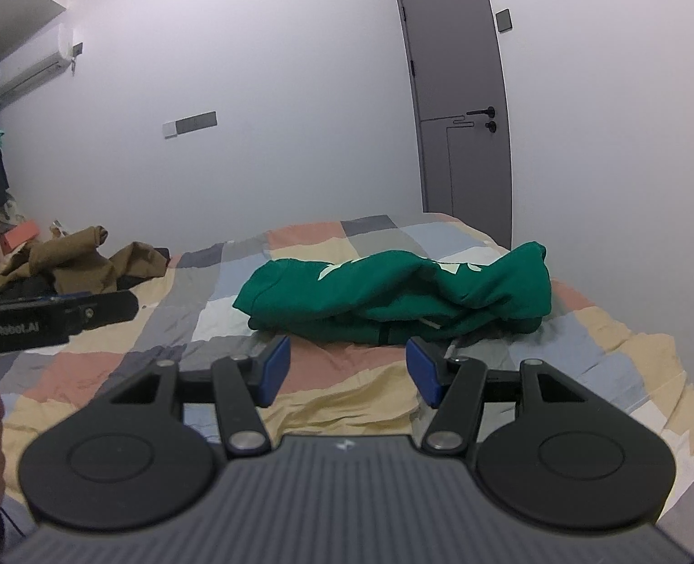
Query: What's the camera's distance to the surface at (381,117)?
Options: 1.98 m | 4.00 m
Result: 1.98 m
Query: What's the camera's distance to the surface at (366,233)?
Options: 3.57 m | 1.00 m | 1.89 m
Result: 1.00 m
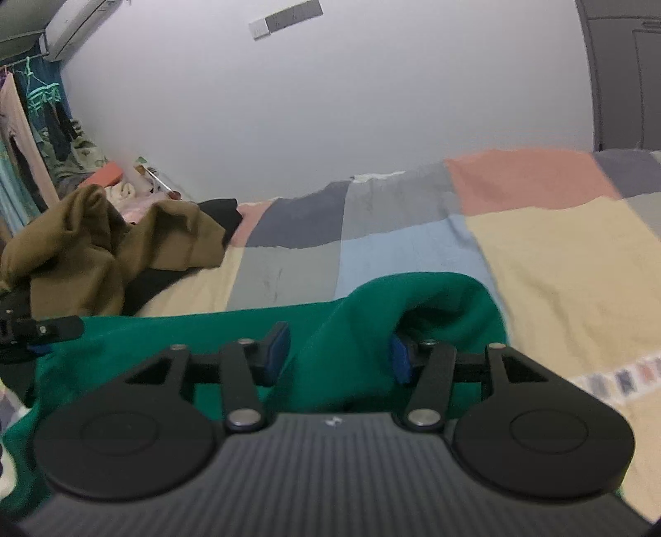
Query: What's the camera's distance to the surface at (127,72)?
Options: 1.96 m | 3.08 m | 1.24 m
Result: 1.24 m
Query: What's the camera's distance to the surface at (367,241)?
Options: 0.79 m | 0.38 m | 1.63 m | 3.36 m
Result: 0.38 m
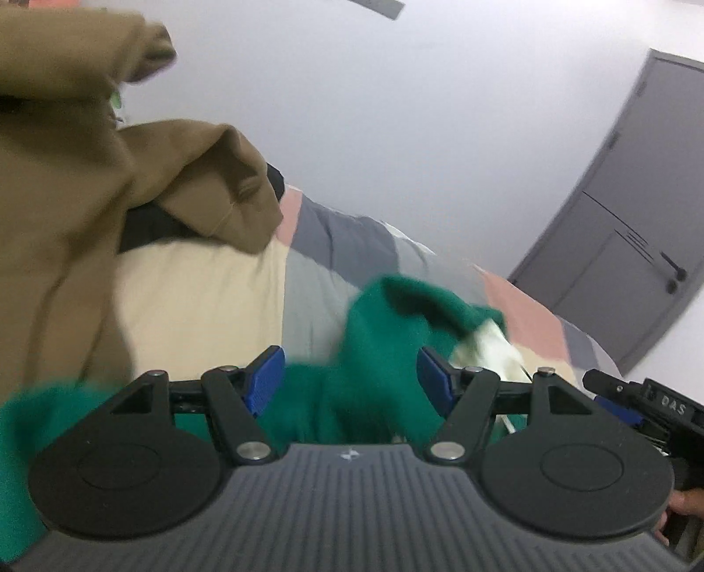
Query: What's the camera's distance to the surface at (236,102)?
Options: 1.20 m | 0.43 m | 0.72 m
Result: 1.20 m
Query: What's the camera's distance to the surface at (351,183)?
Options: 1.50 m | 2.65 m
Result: 1.50 m
